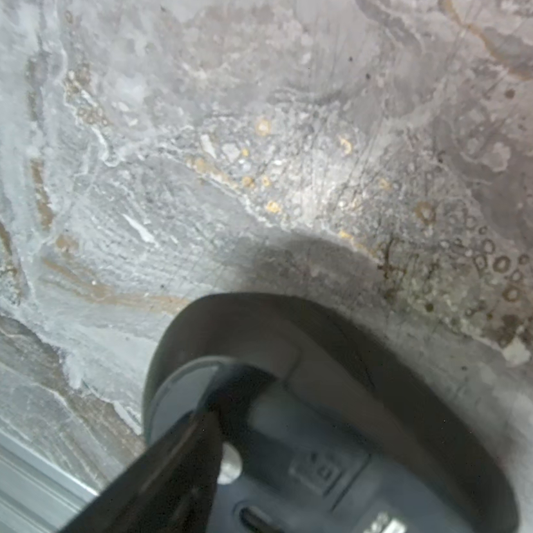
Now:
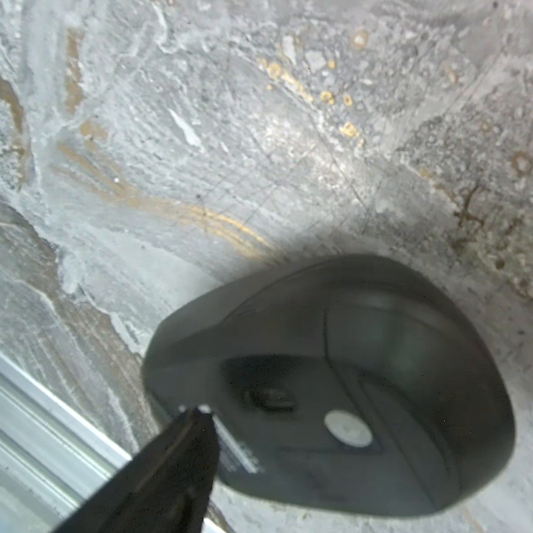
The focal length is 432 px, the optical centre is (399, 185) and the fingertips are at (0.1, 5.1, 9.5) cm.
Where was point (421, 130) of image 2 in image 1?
[332, 197]
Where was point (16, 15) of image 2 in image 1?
out of view
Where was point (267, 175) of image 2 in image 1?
[214, 258]
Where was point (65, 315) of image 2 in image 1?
[77, 409]
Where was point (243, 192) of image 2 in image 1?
[197, 277]
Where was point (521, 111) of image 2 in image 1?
[413, 166]
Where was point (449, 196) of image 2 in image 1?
[370, 252]
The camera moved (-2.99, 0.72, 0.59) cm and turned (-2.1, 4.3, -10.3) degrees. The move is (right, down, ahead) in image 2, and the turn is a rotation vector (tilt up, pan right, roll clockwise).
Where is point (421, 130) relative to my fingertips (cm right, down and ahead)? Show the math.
In image 1: (332, 197)
Lens distortion: small
With the camera's turn undone = (332, 197) rotated by (2.1, -4.3, 10.3) degrees = (299, 166)
Disparity in x = 299 - 421 = -122 px
Pixels from centre = 299 - 399 = -100 px
Depth = (focal length × move right - pixels from centre × move ahead) / disparity = (432 × (-2.99) - (-100) × 0.59) / (-122) = (-1291.68 - (-59)) / (-122) = -1232.68 / (-122) = 10.1 cm
Right of the camera = (x - centre x) × depth / focal length = (421 - 399) × 10.1 / 432 = 0.5 cm
Down from the camera = (y - centre y) × depth / focal length = (130 - 185) × 10.1 / 432 = -1.3 cm
Offset = (right, down, depth) - fingertips = (0.5, -1.3, 10.1) - (0.1, 5.1, 9.5) = (0.4, -6.4, 0.6) cm
Between the fingers? no
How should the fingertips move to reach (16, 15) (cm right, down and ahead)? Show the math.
In image 1: out of view, so can't triangulate
Depth by eye ≈ 12.3 cm
Right of the camera ≈ -10.9 cm
Down from the camera ≈ -4.5 cm
Offset = (right, down, depth) - fingertips = (-10.9, -4.5, 12.3) - (0.1, 5.1, 9.5) = (-11.0, -9.6, 2.8) cm
Between the fingers? no
